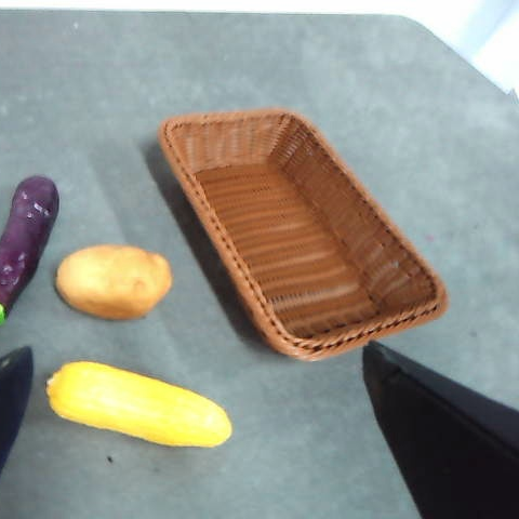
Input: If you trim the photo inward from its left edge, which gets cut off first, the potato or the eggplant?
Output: the eggplant
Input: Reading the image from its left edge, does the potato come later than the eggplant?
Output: yes
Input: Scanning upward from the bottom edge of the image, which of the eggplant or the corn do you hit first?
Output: the corn
